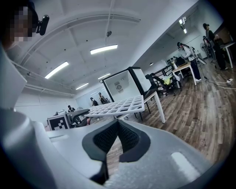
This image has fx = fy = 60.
[INFO] point (77, 56) z distance from camera: 228 cm
[INFO] point (89, 113)–point (120, 52) distance: 423 cm
[INFO] estimated depth of point (80, 88): 489 cm
[INFO] point (120, 52) range from camera: 334 cm
[INFO] point (139, 83) vs point (89, 113) nearer: point (89, 113)
